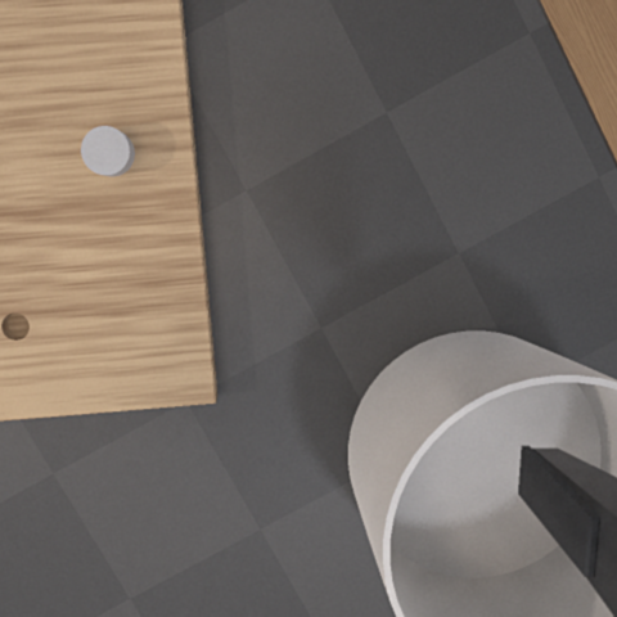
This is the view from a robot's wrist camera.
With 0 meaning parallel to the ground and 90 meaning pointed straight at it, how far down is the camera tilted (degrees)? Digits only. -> 82
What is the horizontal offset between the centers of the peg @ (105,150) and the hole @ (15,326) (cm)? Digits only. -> 6.2
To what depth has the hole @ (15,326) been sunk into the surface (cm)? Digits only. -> 0.6
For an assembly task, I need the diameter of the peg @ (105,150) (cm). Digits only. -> 1.4
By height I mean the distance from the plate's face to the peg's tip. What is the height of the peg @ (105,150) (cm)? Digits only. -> 1.0
